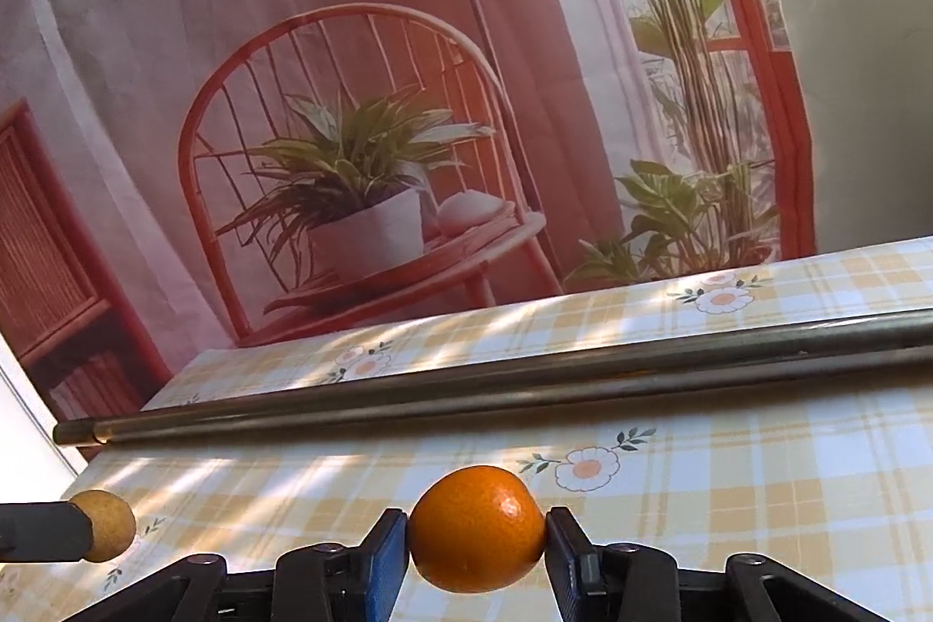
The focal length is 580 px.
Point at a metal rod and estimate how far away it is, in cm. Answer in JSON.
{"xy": [735, 358], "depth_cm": 25.2}
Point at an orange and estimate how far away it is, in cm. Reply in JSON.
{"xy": [474, 528], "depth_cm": 12.2}
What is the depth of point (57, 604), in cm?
30.2
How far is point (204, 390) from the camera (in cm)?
52.3
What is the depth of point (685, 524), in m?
0.213
